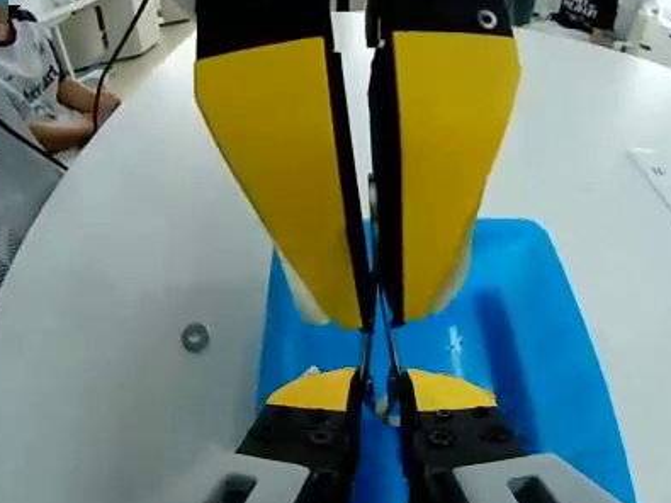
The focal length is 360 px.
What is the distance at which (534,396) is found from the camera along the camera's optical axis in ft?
0.451

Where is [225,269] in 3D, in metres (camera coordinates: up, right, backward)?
(-0.011, -0.065, -0.205)

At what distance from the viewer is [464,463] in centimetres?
6.4

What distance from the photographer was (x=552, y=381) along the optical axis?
12.6 cm

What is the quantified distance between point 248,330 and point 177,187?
136mm

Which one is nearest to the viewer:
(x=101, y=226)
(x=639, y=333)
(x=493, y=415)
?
(x=493, y=415)

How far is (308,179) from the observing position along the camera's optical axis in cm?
5.5

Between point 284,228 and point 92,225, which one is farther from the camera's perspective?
point 92,225

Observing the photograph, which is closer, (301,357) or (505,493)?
(505,493)

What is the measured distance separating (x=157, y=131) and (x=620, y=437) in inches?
15.53

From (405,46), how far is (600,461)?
14.3cm

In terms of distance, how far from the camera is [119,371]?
162 mm

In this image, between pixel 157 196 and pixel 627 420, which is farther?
pixel 157 196

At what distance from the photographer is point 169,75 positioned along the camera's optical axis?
0.400 meters

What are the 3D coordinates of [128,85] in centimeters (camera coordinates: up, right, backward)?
(113.1, -156.4, -211.2)

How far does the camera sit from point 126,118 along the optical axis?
1.088 ft

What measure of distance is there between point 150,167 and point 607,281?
0.354m

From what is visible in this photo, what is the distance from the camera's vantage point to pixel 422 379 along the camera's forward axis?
0.099 m

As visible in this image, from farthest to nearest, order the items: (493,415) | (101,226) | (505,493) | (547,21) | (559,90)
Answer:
(547,21), (559,90), (101,226), (493,415), (505,493)

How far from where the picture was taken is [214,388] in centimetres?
16.0

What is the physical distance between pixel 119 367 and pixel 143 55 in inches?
133.45

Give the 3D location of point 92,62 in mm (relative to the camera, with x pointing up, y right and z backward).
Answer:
(1710, -2470, -2564)

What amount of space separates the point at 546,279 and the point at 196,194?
0.751 feet
